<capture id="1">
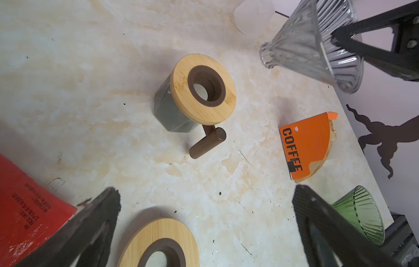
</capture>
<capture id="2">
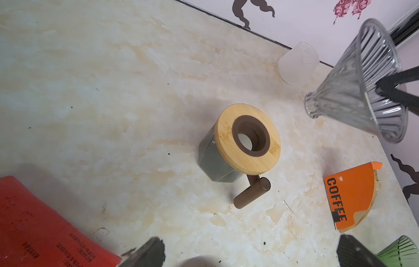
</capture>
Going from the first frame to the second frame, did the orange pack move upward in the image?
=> no
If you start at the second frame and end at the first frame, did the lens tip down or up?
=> down
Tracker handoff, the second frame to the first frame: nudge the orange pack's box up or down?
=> up
